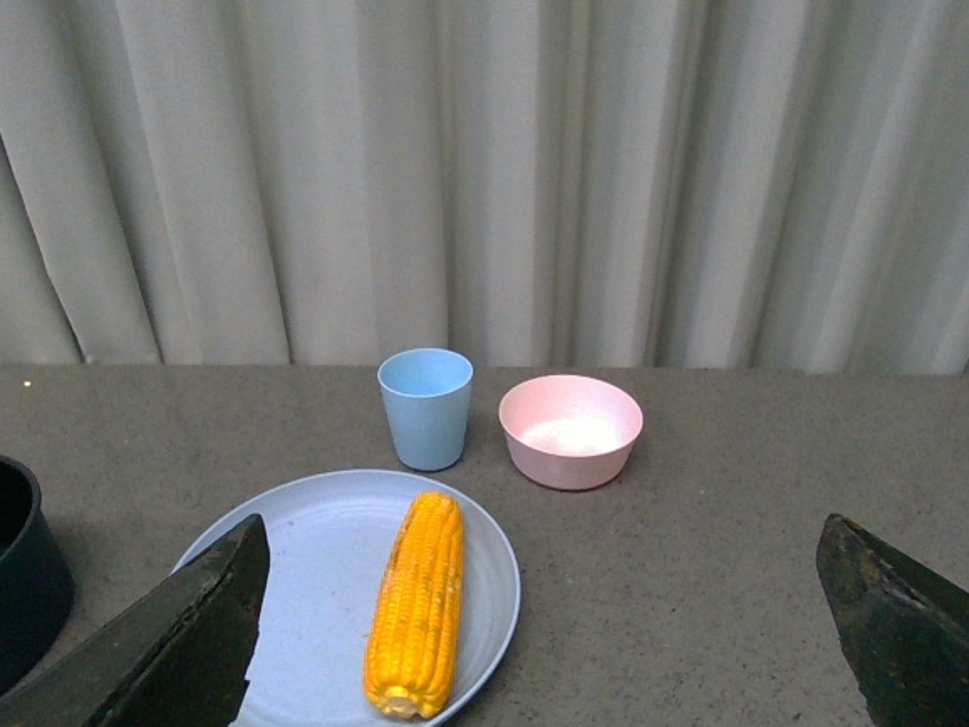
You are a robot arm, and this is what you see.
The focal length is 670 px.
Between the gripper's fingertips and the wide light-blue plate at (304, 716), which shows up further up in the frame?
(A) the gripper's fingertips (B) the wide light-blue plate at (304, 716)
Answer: (A)
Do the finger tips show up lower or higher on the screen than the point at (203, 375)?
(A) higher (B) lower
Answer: (B)
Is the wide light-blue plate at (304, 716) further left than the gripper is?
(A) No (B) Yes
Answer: (B)
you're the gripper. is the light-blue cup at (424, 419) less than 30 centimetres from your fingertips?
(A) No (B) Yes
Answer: (A)
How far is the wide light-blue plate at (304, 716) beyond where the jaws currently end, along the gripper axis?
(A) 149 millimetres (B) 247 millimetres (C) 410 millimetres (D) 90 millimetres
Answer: (A)
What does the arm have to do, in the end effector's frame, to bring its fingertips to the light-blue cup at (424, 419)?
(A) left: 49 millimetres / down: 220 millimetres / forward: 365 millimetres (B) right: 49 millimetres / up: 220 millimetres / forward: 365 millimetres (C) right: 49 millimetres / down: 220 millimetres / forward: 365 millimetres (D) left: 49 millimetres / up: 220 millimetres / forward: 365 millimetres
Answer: (A)
